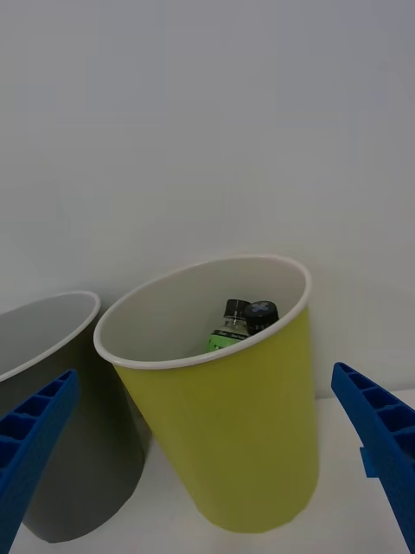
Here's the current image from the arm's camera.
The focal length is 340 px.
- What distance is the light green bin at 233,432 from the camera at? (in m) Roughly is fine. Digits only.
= 0.27
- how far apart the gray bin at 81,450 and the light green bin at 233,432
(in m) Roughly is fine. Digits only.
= 0.18
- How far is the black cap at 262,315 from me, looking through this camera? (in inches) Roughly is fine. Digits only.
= 12
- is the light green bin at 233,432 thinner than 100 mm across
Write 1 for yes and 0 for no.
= 0
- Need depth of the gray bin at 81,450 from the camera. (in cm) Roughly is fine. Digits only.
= 35
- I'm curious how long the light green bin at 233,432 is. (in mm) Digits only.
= 280
